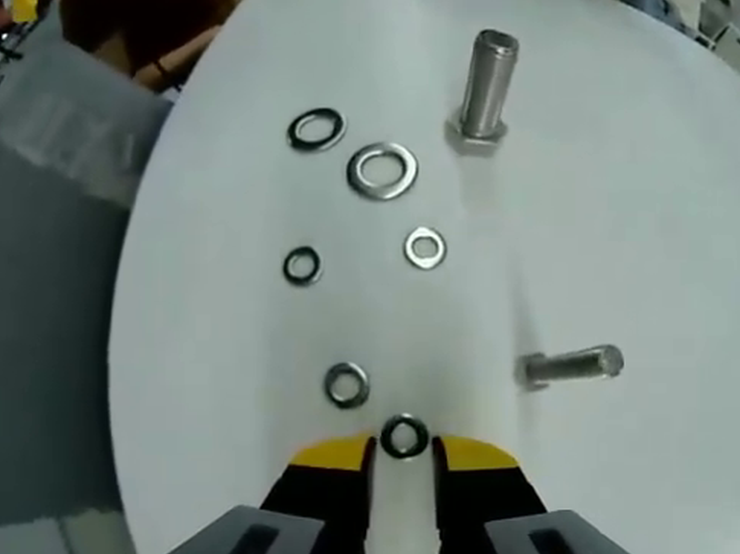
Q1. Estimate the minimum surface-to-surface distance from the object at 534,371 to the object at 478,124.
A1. 10 cm

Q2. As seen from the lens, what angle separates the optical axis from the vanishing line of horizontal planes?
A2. 70°

